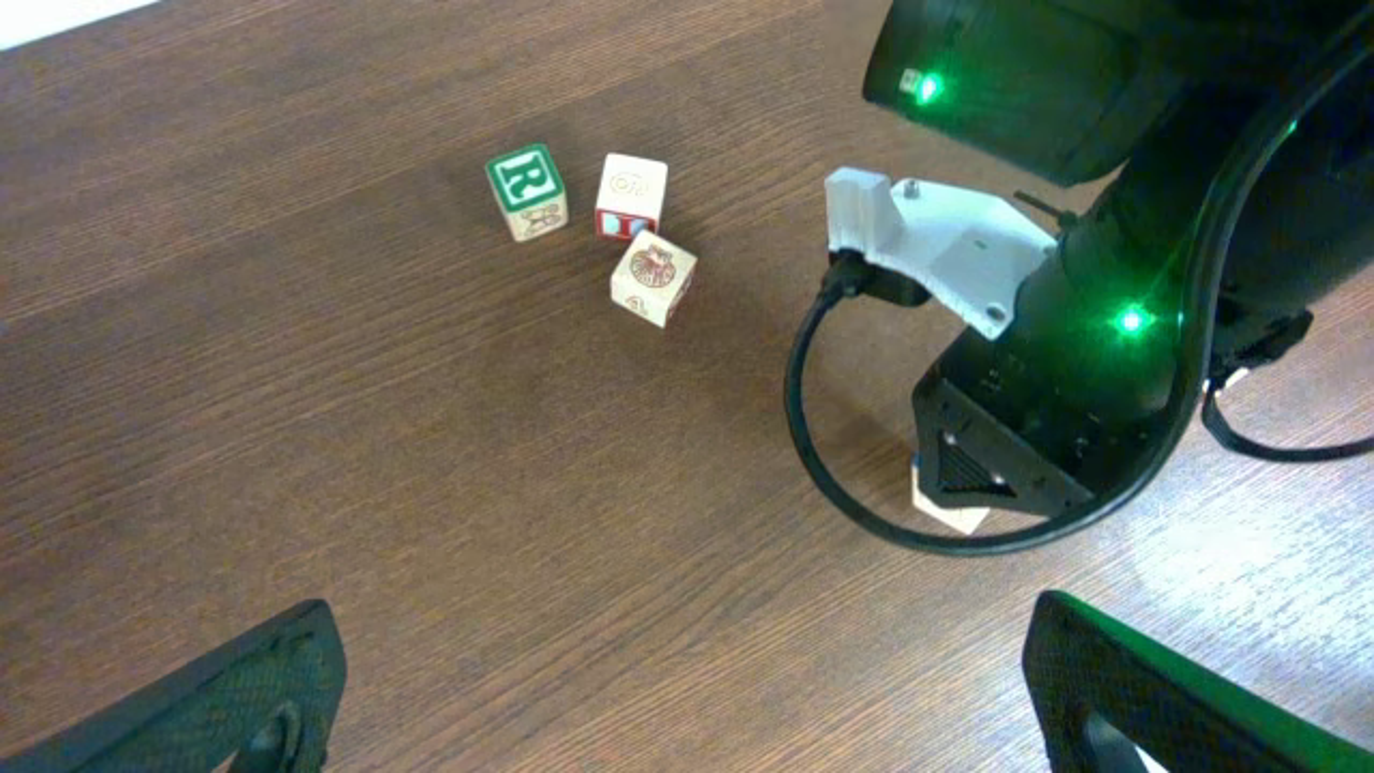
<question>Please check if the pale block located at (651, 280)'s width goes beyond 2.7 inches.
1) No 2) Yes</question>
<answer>1) No</answer>
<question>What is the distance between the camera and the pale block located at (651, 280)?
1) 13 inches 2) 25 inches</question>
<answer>1) 13 inches</answer>
